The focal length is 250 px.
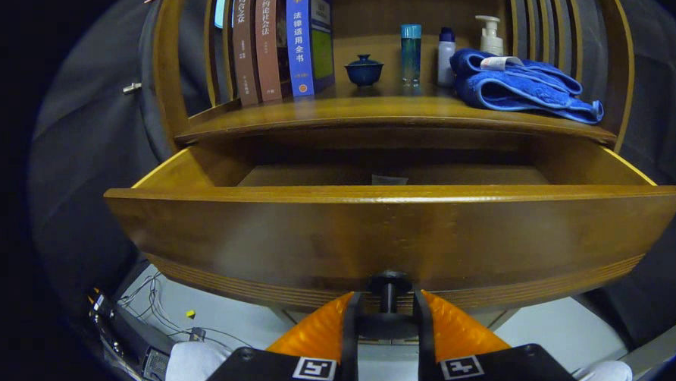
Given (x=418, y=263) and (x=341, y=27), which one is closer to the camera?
(x=418, y=263)

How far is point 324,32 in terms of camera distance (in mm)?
394

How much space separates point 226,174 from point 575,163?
437 millimetres

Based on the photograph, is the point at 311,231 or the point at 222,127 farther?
the point at 222,127

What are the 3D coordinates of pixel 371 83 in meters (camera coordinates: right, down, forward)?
(0.056, -0.236, 0.436)

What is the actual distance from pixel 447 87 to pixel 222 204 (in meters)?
0.410

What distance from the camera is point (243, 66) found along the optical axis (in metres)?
0.350

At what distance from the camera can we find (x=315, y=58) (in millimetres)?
371

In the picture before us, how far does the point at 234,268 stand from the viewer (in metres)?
0.168

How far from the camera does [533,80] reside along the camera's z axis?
0.621 feet

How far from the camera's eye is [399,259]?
13.2cm

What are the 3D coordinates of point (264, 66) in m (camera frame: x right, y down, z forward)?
(-0.135, -0.233, 0.356)

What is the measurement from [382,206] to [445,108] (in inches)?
6.70

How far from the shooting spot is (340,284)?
5.96 inches

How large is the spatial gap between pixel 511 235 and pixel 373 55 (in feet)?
1.675

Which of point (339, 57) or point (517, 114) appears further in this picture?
point (339, 57)

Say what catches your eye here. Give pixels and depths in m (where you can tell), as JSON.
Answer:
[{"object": "drawer", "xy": [392, 235], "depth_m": 0.123}, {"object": "dark blue lidded cup", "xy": [364, 70], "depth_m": 0.411}, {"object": "knob", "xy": [389, 286], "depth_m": 0.132}, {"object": "bright blue towel", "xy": [524, 89], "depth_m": 0.191}, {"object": "bench", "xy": [384, 111]}]

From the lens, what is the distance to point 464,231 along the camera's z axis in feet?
0.372
